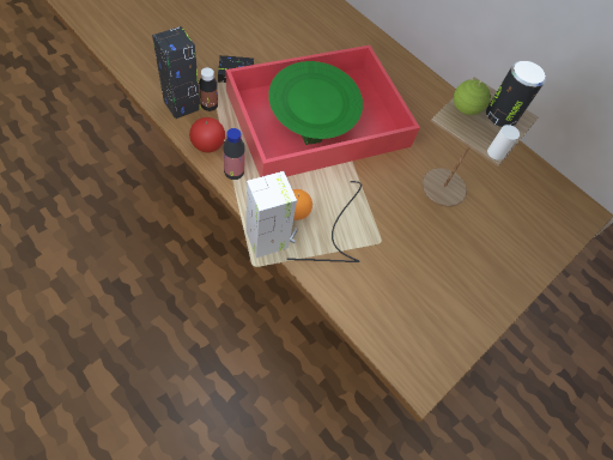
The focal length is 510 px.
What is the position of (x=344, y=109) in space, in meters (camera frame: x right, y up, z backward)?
(0.093, 0.299, -1.254)

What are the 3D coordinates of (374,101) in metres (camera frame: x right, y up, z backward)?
(0.182, 0.347, -1.357)

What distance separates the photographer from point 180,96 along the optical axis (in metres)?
1.199

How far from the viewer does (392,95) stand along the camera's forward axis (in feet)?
4.264

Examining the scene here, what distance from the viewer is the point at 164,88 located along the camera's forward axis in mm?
1208

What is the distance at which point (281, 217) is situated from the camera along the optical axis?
38.62 inches

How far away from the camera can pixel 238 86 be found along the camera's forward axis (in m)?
1.307

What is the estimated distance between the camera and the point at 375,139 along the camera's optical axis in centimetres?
120.6

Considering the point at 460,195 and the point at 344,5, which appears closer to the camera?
the point at 460,195

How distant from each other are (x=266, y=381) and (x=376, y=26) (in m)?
1.123

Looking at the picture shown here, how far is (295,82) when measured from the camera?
4.155 ft

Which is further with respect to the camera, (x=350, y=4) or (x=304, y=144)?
(x=350, y=4)

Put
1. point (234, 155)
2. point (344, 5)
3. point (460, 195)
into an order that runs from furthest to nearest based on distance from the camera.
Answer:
point (344, 5) → point (460, 195) → point (234, 155)

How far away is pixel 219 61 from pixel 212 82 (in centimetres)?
15.1

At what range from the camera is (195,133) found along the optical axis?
115.8cm

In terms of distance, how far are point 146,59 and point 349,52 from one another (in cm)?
53.8

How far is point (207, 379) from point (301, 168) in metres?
0.748

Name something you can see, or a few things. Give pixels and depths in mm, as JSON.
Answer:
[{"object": "plate", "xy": [315, 100], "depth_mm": 1256}, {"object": "box", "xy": [177, 71], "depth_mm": 1132}, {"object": "can", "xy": [515, 94], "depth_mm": 937}, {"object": "bottle", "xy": [208, 90], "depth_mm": 1216}]
